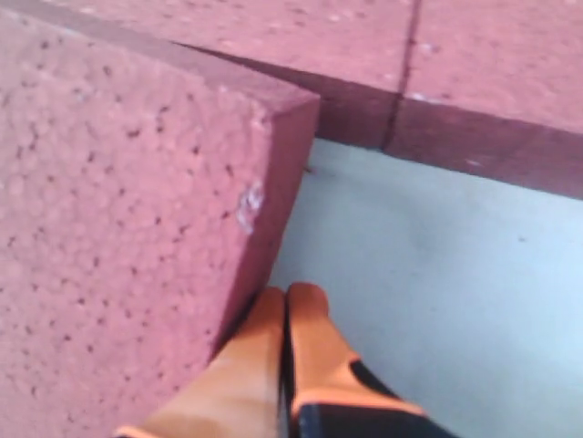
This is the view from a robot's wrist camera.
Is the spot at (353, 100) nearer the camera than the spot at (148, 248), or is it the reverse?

the spot at (148, 248)

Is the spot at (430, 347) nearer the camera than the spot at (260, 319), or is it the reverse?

the spot at (260, 319)

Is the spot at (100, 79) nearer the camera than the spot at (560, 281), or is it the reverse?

the spot at (100, 79)

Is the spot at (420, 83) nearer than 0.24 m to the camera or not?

yes

